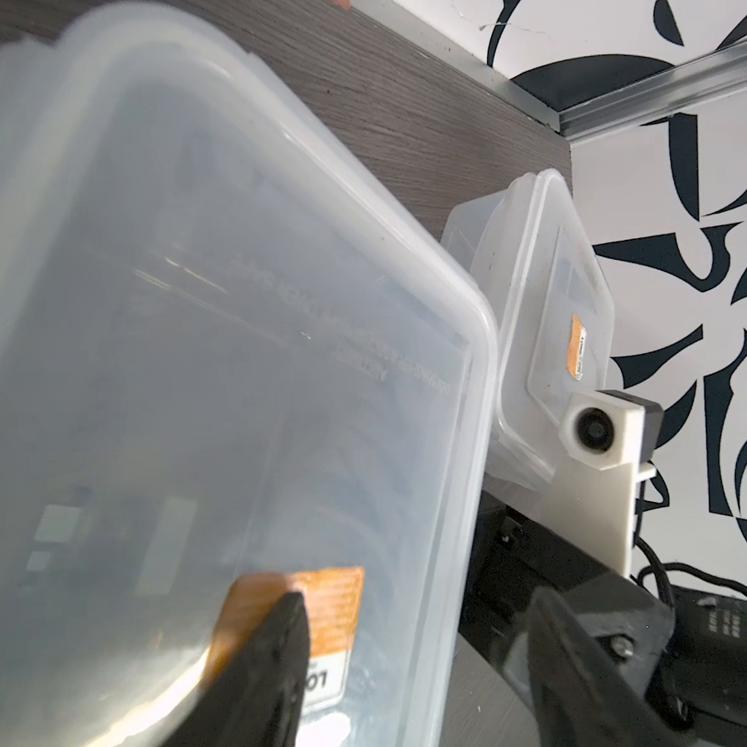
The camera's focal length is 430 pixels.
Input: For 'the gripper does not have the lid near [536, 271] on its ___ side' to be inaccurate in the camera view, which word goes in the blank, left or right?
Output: right
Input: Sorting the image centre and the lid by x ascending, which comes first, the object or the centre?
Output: the centre
